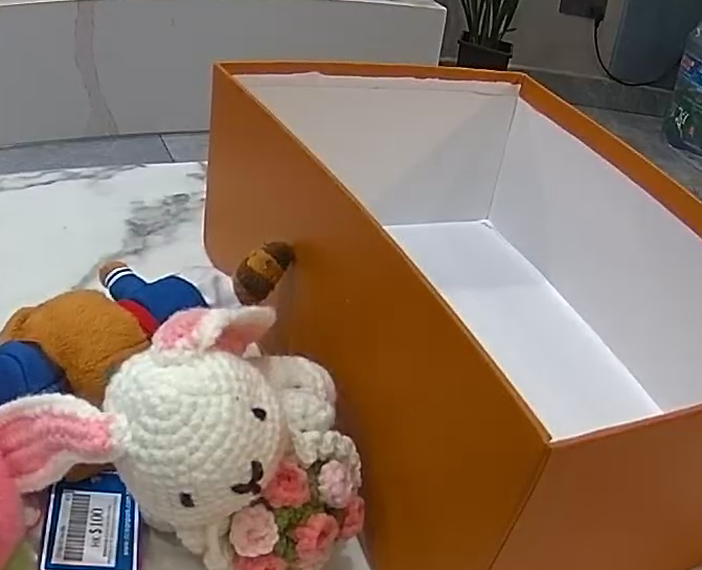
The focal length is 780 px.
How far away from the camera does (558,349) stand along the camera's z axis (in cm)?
45.4

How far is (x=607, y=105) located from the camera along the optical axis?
233.0cm

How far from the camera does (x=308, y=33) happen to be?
1589 mm

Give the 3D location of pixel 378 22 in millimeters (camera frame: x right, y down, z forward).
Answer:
(81, -565, 1636)

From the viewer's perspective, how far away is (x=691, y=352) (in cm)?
40.3

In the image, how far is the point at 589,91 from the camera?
228.1 centimetres

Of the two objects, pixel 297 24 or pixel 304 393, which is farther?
pixel 297 24

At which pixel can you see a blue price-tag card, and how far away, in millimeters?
(90, 537), 276 millimeters

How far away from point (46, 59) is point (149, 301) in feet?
4.13

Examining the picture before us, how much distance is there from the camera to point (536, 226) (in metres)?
0.52

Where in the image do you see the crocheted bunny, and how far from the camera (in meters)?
[224,456], 0.225 meters

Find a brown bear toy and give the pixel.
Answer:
(88, 346)

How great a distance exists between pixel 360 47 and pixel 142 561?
1.51 metres

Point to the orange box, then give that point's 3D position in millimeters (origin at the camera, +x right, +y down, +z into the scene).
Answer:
(632, 498), at (98, 66, 249)

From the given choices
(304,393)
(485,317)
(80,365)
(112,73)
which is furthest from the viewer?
(112,73)

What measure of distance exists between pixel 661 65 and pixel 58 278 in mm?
2361

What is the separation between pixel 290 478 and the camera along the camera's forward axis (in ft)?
0.84

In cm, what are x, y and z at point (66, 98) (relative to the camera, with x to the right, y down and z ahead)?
(-53.9, -38.5, 146.1)

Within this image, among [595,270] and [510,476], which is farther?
[595,270]

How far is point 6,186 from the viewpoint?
1.668 feet

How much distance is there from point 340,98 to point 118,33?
44.57 inches
